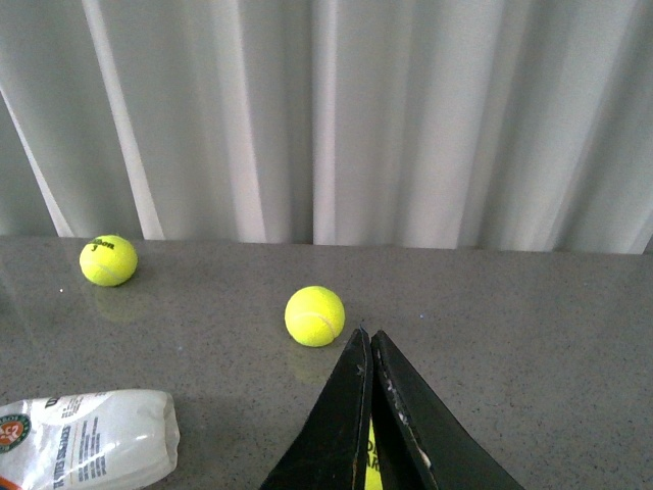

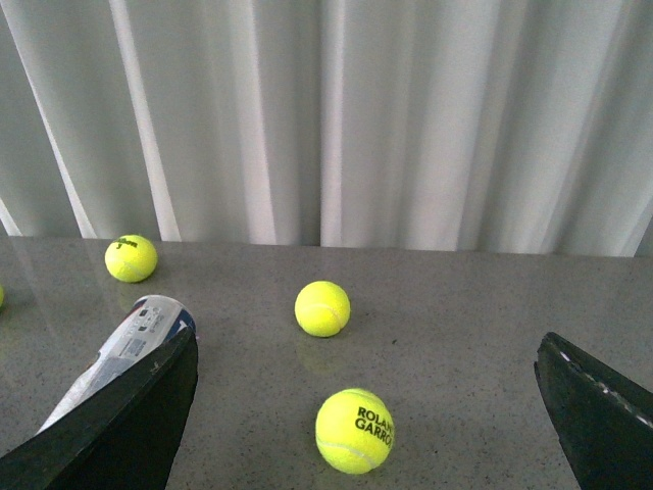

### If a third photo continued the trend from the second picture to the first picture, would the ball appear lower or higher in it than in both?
Higher

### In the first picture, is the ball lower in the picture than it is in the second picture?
No

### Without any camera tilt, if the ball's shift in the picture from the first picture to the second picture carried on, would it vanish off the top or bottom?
Bottom

